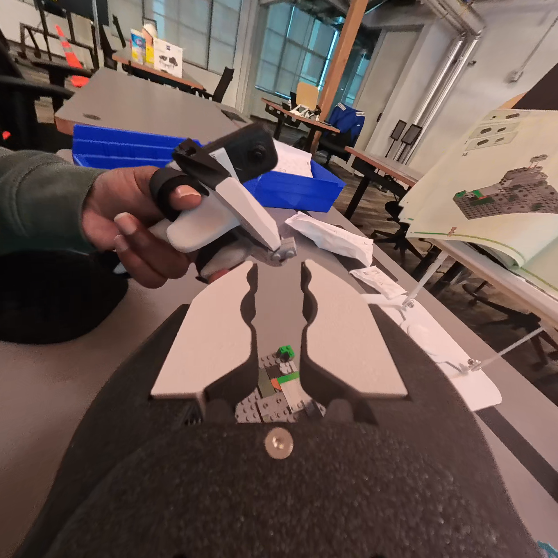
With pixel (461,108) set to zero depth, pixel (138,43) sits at -5.9 feet.
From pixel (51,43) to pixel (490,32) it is 23.6 feet.
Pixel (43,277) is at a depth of 0.9 feet.
